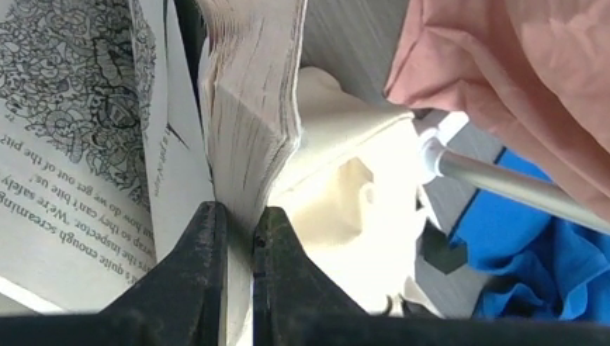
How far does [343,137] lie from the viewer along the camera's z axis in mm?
375

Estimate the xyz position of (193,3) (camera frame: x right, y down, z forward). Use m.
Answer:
(-0.029, -0.043, 0.151)

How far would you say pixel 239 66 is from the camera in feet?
0.470

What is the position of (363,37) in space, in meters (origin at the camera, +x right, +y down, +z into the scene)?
(0.047, -0.112, 0.504)

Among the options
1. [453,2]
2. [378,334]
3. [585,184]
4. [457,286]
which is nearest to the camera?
[378,334]

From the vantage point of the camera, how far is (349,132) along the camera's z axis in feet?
1.241

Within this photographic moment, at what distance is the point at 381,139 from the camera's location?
0.425 metres

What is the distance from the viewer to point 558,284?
2.664 feet

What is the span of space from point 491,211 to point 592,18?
374mm

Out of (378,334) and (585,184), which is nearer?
(378,334)

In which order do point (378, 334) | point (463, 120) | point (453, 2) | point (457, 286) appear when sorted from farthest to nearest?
1. point (457, 286)
2. point (463, 120)
3. point (453, 2)
4. point (378, 334)

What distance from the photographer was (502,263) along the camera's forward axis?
2.695 ft

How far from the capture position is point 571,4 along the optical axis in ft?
1.400

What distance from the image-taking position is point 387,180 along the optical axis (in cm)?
46.4

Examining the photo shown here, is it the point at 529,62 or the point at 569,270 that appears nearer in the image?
the point at 529,62

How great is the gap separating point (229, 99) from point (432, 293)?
63.9 cm

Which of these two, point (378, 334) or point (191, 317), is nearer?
point (378, 334)

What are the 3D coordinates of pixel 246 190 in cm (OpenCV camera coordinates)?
(-1.4, 0.4, 14.0)

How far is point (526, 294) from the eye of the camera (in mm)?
832

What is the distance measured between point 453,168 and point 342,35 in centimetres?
16.1

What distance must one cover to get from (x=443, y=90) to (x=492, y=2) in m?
0.091

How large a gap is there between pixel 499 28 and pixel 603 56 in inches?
4.18

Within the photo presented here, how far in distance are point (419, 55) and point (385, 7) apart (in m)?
0.066
